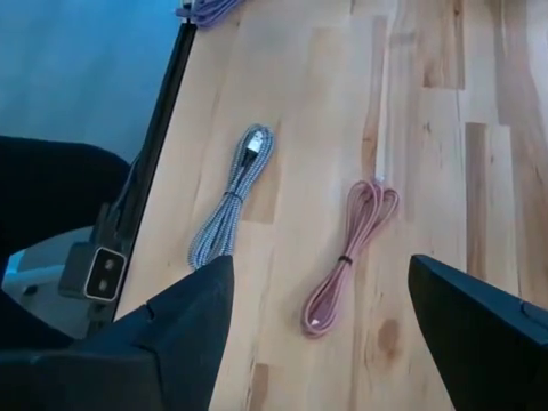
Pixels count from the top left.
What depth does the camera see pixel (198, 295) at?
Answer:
about 7.8 centimeters
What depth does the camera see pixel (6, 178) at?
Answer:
about 55.3 centimeters
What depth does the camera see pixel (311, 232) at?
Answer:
about 35.4 centimeters
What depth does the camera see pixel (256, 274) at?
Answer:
about 34.8 centimeters
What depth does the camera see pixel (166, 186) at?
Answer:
about 39.1 centimeters
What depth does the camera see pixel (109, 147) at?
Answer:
about 142.2 centimeters
